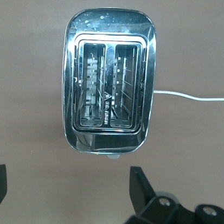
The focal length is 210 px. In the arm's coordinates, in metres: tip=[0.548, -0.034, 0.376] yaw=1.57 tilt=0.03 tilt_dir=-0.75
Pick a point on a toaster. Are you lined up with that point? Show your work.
Toaster: pixel (108, 89)
Spot straight below the gripper: (79, 112)
Offset right in the image ≈ 0.050 m
Offset up in the image ≈ 0.041 m
Image right, in the arm's axes = (cos(yaw), sin(yaw)) = (cos(1.57), sin(1.57)) = (0.001, 1.000)
Image up, in the arm's axes = (-sin(yaw), cos(yaw)) = (-1.000, 0.001)
Move = offset right × image right + offset up × image up = 0.050 × (0.001, 1.000) + 0.041 × (-1.000, 0.001) = (-0.041, 0.050) m
Target = tip + move = (0.548, -0.034) + (-0.041, 0.050) = (0.507, 0.016) m
Distance to move = √((-0.041)² + 0.050²) = 0.065 m
Lined up (within 0.02 m)? 0.065 ≥ 0.02, so no
